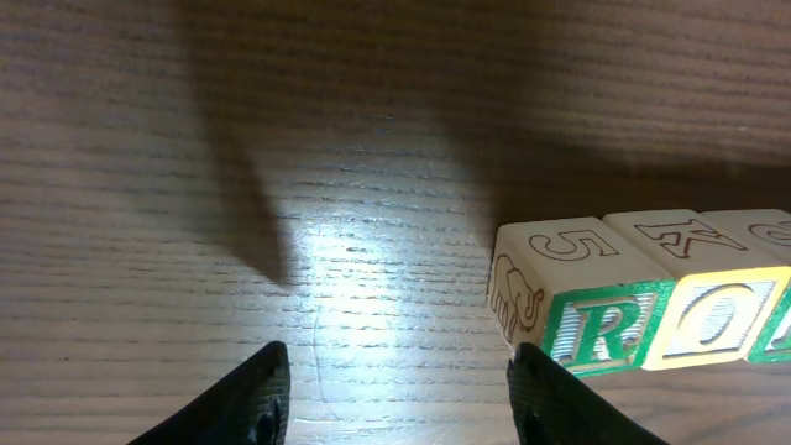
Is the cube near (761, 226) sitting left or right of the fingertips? Right, judging by the image.
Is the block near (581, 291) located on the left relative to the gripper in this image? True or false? False.
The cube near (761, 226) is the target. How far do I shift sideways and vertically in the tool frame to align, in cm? Shift 9.9cm right and 2.4cm up.
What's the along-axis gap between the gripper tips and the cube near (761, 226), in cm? 2.6cm more.
